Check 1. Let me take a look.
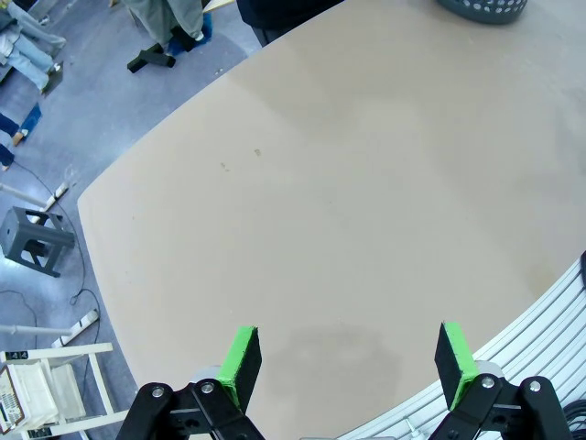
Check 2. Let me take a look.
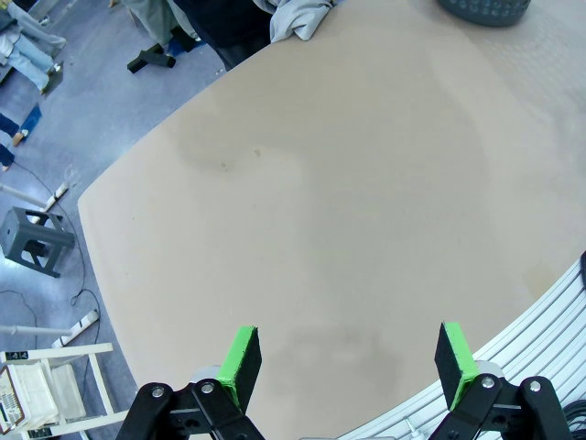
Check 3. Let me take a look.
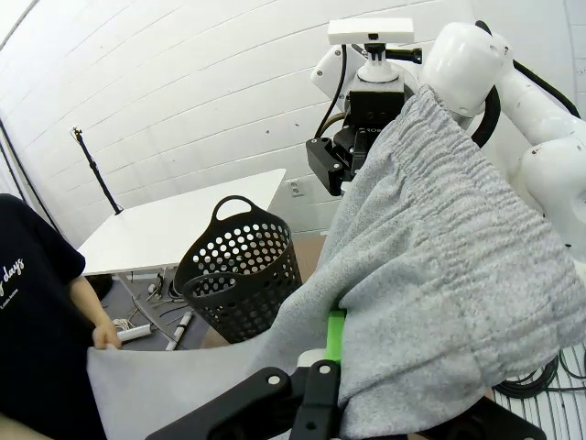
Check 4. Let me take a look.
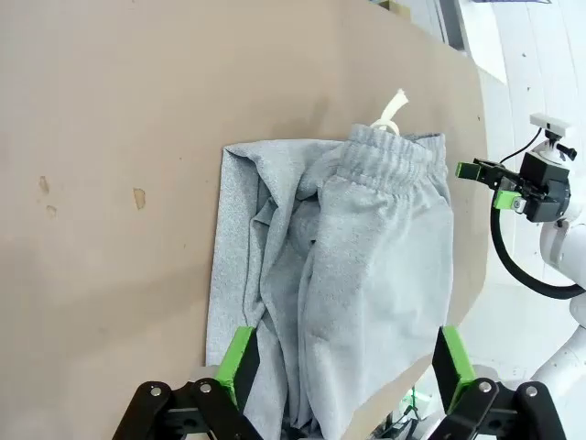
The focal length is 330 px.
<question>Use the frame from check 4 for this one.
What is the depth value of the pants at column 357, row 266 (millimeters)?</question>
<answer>218 mm</answer>
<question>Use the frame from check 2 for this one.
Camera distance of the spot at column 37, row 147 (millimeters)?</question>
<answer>2119 mm</answer>
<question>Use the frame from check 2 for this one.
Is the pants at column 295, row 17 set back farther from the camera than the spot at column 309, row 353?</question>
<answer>yes</answer>
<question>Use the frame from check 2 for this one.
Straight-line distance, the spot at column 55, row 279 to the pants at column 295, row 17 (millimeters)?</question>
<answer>2036 mm</answer>
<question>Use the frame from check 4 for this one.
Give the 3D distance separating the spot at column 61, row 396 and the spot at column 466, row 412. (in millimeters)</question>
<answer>206 mm</answer>
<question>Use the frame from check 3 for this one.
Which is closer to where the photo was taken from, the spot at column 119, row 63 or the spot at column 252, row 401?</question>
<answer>the spot at column 252, row 401</answer>
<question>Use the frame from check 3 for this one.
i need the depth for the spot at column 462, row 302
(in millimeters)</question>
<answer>78 mm</answer>
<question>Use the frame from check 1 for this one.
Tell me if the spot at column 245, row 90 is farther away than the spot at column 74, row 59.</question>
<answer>no</answer>
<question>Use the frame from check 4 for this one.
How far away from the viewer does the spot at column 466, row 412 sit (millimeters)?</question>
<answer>69 mm</answer>
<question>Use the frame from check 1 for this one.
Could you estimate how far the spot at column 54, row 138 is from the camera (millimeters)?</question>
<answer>2047 mm</answer>
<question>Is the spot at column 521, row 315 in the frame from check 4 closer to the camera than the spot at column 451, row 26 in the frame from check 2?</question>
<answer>no</answer>
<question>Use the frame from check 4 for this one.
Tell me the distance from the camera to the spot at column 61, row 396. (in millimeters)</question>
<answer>144 mm</answer>
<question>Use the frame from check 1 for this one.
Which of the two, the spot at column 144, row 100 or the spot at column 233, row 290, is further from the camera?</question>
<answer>the spot at column 144, row 100</answer>
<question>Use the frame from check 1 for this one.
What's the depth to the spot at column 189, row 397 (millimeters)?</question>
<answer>90 mm</answer>
